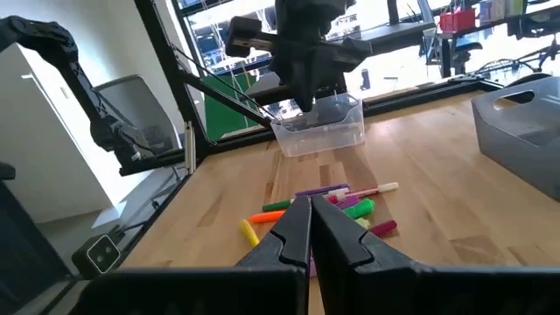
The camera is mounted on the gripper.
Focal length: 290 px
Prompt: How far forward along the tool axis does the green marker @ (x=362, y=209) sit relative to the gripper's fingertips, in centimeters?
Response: Around 23.0 cm to go.

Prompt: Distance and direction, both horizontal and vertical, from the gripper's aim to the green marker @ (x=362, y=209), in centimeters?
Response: Just 9.0 cm right and 13.7 cm down.

